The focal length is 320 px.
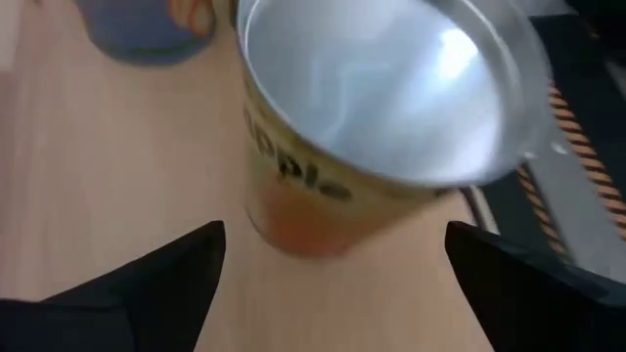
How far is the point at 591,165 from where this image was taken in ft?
4.417

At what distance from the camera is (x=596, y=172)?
1.341m

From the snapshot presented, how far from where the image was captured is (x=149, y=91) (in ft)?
0.589

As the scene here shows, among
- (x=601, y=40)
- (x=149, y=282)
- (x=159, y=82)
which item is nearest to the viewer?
(x=149, y=282)

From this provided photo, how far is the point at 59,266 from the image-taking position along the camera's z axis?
165mm

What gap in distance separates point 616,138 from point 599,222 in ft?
1.516

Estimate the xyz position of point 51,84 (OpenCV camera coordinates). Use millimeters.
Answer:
(-167, -59, 201)

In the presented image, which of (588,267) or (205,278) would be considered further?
(588,267)

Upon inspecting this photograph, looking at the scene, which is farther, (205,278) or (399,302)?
(399,302)

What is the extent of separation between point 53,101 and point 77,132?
2.8cm

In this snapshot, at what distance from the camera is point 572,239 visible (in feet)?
3.956

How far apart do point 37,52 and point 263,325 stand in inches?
8.94

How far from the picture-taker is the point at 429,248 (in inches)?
6.91

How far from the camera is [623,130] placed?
4.763 ft

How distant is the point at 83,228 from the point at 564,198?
1582 millimetres

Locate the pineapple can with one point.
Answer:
(372,127)

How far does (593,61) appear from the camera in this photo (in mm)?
1577

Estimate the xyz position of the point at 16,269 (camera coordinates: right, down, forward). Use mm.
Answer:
(-152, 48, 161)
